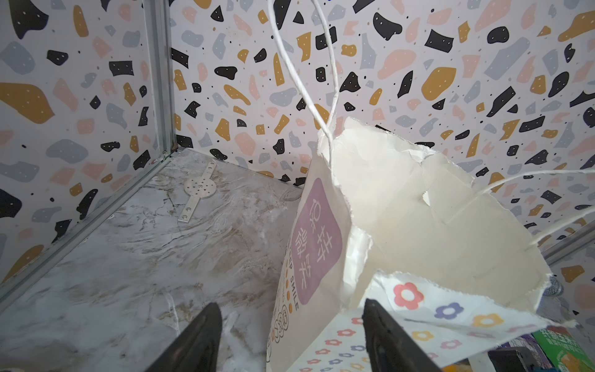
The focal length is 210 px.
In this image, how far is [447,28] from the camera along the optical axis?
1.291ft

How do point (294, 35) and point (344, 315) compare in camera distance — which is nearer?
point (344, 315)

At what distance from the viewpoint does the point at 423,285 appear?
102 millimetres

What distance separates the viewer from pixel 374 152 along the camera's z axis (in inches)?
10.92

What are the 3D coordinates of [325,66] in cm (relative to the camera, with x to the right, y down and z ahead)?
(6.8, -26.0, 44.6)

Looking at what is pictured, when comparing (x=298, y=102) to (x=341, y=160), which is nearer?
(x=341, y=160)

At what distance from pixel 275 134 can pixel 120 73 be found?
0.322m

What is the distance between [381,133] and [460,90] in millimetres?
339

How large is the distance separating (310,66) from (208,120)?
282 millimetres

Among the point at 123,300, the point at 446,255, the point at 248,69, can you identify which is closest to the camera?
the point at 446,255

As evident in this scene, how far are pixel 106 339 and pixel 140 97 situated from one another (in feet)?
1.383

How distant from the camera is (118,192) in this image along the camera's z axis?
0.454 meters

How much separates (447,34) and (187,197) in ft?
1.970

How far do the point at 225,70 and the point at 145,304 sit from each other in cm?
44.4

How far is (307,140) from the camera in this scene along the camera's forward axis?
0.545 m

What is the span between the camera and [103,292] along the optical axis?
28.1 cm

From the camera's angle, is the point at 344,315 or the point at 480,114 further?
the point at 480,114

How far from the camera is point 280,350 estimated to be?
218 mm

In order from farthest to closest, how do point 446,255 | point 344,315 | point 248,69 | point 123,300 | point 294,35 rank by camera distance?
point 248,69 → point 294,35 → point 123,300 → point 446,255 → point 344,315

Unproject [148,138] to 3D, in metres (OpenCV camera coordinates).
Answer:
(-0.355, -0.131, 0.505)

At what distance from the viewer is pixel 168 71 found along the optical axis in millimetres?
461

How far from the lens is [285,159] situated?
0.582m

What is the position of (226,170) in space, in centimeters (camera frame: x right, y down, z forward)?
(-17.6, -6.4, 54.5)
